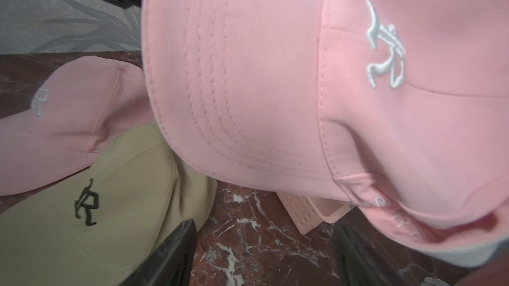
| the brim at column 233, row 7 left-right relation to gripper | Left |
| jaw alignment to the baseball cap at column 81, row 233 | Left by 21.6 cm and down by 12.3 cm |
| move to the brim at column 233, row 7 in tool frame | Left by 1.4 cm, up by 9.2 cm and forward by 2.9 cm |
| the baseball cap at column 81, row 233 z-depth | 22.3 cm |
